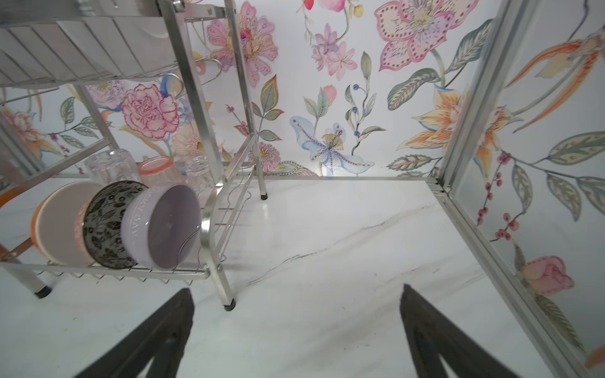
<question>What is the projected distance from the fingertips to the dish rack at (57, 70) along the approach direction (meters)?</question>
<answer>Approx. 0.168 m.</answer>
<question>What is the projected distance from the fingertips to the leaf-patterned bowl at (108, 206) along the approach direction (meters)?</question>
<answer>Approx. 0.215 m.</answer>
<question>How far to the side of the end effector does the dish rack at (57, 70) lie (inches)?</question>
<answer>Approximately 8.9 in left.</answer>
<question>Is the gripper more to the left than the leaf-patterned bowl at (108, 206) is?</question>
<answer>No.</answer>
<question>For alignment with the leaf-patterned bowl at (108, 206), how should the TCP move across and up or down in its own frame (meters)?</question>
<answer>Go 0.284 m left and 0.096 m down.</answer>
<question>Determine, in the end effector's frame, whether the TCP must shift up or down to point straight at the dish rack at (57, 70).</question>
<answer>Move the gripper up.</answer>
